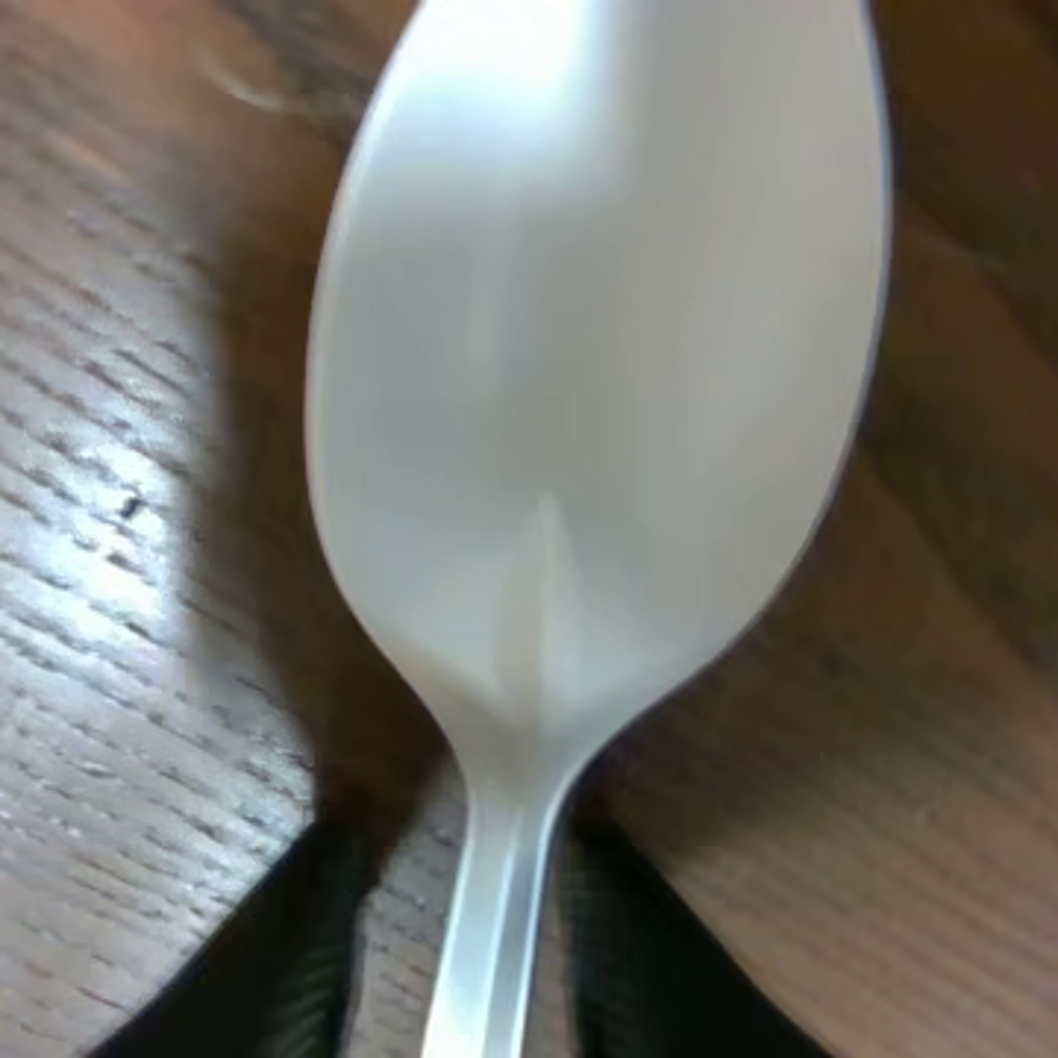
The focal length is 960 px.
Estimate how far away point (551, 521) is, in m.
0.074
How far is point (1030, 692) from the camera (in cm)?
8.7
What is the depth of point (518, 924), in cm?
9.3
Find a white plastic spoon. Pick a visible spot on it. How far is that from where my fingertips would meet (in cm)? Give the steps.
Where the fingertips would meet: pixel (442, 871), depth ≈ 9.5 cm
White plastic spoon: pixel (598, 304), depth ≈ 6.8 cm
Forward = object depth - fingertip depth = 6.8 - 9.5 = -2.7 cm
Right of the fingertips ≈ 1.1 cm
Down from the fingertips ≈ -5.0 cm
Straight-line distance = sqrt(forward^2 + right^2 + down^2) = sqrt((-2.7)^2 + 1.1^2 + (-5.0)^2) = 5.8 cm
